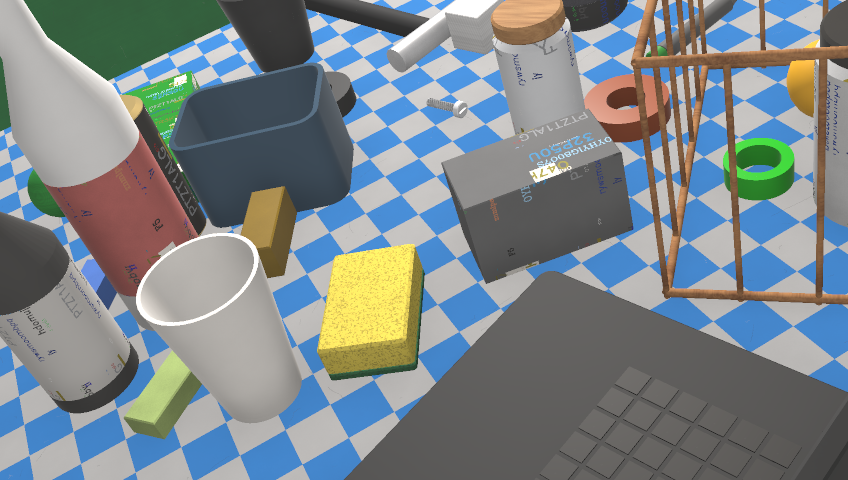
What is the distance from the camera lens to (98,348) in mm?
677

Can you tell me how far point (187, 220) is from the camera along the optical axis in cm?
72.8

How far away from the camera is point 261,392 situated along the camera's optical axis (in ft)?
2.050

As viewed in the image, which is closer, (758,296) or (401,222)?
(758,296)

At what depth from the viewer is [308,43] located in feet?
3.296

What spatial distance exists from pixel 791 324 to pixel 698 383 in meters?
0.080

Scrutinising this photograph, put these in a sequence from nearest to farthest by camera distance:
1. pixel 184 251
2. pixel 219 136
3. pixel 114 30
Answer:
1. pixel 184 251
2. pixel 219 136
3. pixel 114 30

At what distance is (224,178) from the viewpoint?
78.9 cm

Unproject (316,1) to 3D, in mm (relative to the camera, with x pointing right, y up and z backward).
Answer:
(-122, 270, -1064)

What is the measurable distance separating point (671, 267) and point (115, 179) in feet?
1.273

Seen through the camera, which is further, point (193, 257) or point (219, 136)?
point (219, 136)

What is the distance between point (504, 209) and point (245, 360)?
0.661 ft

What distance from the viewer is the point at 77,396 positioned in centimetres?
68.6

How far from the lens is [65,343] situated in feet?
2.154

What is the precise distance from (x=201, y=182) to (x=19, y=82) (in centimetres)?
20.2

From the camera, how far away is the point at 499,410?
0.585 metres

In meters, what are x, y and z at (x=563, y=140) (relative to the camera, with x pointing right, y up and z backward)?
(0.099, 0.071, -0.668)
